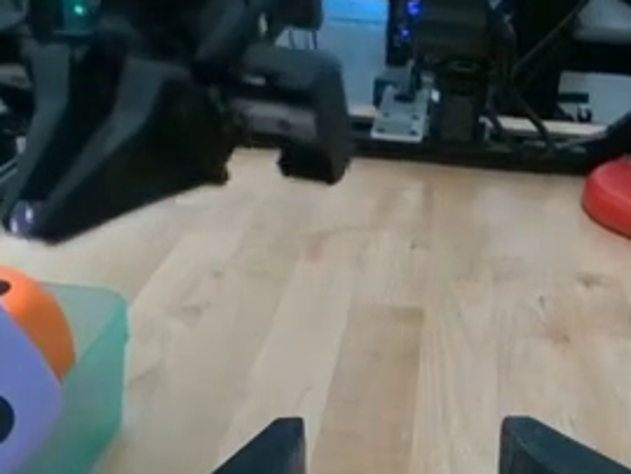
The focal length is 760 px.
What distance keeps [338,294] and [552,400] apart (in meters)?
0.16

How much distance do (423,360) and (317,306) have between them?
0.286 ft

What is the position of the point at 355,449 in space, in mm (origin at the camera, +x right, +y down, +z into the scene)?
(20, 107, 374)

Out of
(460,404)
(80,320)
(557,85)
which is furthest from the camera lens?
(557,85)

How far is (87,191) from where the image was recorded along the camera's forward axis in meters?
0.29

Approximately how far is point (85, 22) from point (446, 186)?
0.44m

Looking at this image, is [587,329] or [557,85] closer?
[587,329]

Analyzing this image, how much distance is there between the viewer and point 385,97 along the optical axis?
851 millimetres

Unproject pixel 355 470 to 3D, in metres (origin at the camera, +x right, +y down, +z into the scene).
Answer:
(0.019, 0.113, 0.359)

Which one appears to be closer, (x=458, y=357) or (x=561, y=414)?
(x=561, y=414)

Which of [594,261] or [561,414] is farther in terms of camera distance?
[594,261]

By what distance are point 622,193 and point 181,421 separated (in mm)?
422

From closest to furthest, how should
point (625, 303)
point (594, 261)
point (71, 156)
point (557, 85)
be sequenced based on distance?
point (71, 156)
point (625, 303)
point (594, 261)
point (557, 85)

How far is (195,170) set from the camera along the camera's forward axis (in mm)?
315

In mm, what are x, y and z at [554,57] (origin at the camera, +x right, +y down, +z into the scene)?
(327, -243, 1054)

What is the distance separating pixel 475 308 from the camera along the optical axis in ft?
1.65

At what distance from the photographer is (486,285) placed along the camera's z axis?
0.53 m

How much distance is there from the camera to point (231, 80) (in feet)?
0.98

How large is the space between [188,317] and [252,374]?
75 millimetres

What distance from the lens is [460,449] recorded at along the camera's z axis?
0.38 m

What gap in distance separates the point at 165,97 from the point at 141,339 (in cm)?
20.8

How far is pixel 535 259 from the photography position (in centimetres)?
57.0

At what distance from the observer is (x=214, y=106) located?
0.30 meters
